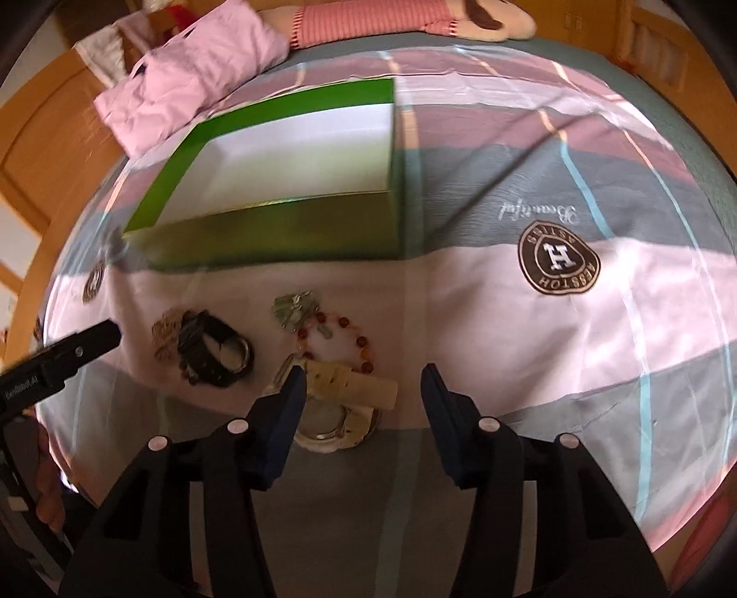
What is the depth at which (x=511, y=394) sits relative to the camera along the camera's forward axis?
6.38 inches

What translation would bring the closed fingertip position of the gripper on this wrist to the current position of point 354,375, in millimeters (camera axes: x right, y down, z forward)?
(-6, 1, 10)

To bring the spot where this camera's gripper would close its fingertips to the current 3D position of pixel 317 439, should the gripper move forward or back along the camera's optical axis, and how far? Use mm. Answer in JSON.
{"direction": "forward", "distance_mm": 23}

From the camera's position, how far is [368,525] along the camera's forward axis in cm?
14.1

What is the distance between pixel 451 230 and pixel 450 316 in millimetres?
72

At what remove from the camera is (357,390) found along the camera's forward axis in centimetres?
13.5

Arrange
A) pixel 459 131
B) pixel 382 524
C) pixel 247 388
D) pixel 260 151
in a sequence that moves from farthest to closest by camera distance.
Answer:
pixel 260 151
pixel 459 131
pixel 247 388
pixel 382 524

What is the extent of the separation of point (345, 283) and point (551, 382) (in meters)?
0.170

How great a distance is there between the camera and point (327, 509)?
14.9cm

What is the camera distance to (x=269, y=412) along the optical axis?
0.080 meters

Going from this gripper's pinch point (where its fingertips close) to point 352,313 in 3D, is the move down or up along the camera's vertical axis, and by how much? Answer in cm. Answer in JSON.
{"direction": "up", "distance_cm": 2.7}

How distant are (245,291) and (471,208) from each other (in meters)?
0.207

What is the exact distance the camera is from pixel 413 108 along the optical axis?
1.083 ft

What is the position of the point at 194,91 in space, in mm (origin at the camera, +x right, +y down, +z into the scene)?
(-407, -504, 449)

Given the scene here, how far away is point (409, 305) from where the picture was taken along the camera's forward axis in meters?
0.204

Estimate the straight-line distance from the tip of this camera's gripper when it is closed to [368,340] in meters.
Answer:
0.069

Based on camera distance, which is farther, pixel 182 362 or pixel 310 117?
pixel 310 117

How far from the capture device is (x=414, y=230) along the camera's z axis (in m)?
0.232

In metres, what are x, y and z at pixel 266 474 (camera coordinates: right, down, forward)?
(-0.026, 0.047, 0.062)

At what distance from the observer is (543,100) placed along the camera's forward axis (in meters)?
0.320

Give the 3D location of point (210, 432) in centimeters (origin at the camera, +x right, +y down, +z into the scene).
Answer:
(-12.2, 10.5, 18.4)

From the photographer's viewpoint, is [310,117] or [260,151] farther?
[260,151]

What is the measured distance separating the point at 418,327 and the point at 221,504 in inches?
6.63

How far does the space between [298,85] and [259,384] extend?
0.559 metres

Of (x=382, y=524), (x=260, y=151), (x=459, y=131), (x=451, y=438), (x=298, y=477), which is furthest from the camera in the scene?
(x=260, y=151)

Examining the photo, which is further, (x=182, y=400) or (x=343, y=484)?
(x=182, y=400)

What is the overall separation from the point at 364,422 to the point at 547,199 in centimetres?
26.0
